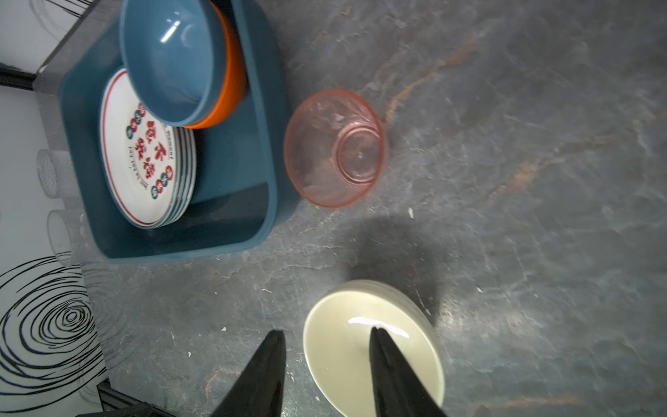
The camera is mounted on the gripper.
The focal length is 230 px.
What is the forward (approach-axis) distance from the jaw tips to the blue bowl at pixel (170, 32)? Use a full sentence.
The forward distance from the fingertips along the gripper's axis to the blue bowl at pixel (170, 32) is 216 mm.

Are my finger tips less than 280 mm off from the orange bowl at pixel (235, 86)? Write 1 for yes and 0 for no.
1

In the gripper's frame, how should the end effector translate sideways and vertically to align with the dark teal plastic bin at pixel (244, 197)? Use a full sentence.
Aligning the claw with the dark teal plastic bin at pixel (244, 197) in the tool frame takes 100 mm to the left and 35 mm down.

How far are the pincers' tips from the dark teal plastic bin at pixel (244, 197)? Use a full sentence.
From the fingertips, the distance to the dark teal plastic bin at pixel (244, 197) comes to 233 mm.

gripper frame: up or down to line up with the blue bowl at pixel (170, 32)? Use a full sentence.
To aim directly at the blue bowl at pixel (170, 32), the end effector must shift, in its own frame, up.

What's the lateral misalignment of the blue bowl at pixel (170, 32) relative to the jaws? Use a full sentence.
To be in line with the blue bowl at pixel (170, 32), the fingertips should slide 150 mm to the left.

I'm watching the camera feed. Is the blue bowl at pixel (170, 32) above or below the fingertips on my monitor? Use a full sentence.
In the image, the blue bowl at pixel (170, 32) is above the fingertips.

